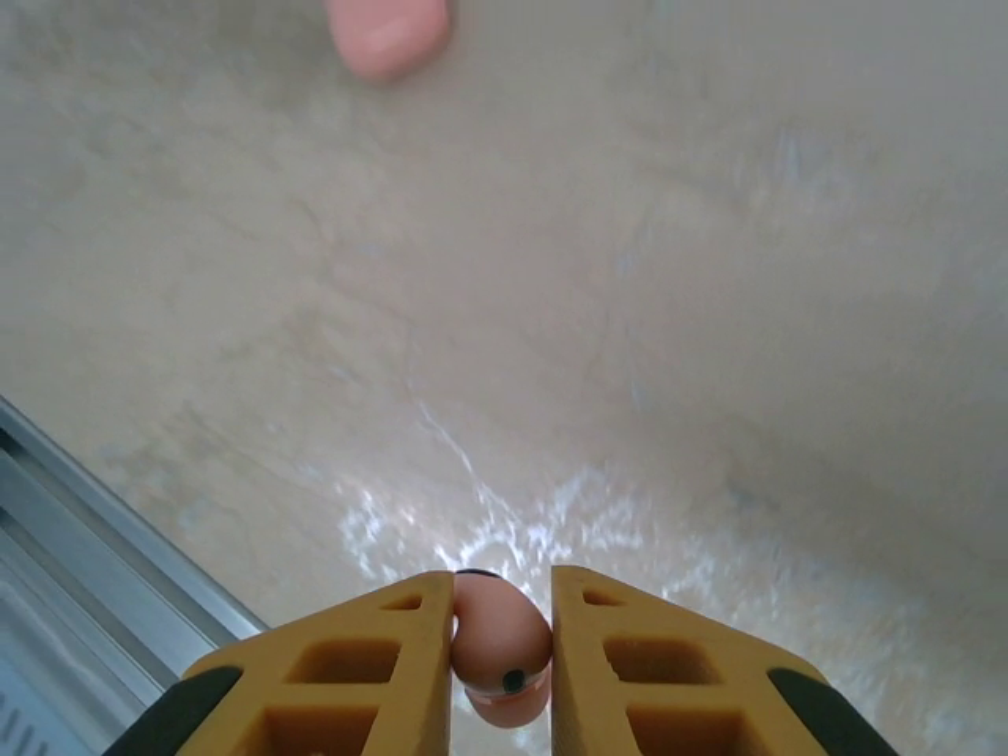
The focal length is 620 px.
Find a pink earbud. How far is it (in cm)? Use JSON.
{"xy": [501, 644], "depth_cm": 8.4}
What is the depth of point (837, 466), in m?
0.175
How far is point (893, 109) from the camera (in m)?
0.179
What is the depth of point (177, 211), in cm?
26.9
